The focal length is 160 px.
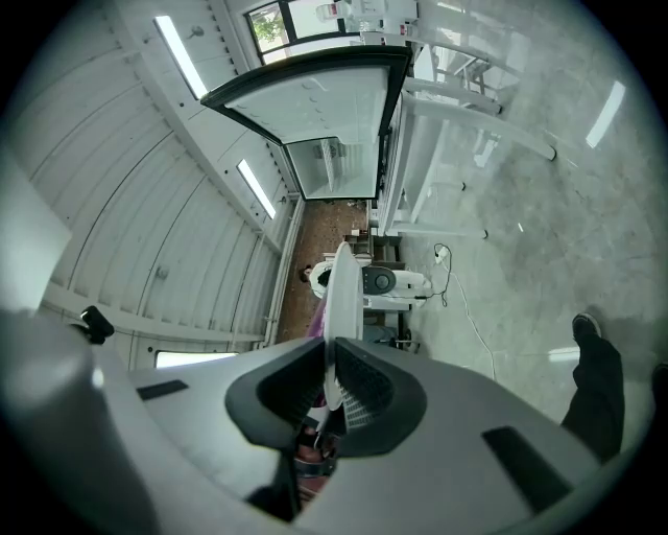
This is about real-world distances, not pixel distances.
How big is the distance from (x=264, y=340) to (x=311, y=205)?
12.144 feet

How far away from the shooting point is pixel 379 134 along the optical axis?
473 mm

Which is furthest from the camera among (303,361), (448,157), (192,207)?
(192,207)

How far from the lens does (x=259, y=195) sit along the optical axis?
2.36 meters

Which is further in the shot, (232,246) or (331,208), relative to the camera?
(331,208)

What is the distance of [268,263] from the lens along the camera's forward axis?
3.41 meters

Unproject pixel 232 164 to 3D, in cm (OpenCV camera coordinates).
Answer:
(-165.1, -162.1, 203.9)

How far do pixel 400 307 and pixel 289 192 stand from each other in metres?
4.13

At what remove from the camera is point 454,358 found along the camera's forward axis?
3.553ft

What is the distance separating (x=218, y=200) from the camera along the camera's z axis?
192.8 centimetres

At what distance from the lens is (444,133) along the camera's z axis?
0.45m

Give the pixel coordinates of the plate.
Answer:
[343,298]

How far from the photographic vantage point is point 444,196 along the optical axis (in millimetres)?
1411

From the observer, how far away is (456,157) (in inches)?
42.13

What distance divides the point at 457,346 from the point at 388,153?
1564mm

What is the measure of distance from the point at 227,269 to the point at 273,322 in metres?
1.43

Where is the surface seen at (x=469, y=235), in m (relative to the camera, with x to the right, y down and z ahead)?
(0.927, -0.198, 0.876)

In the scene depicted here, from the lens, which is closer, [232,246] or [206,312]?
[206,312]
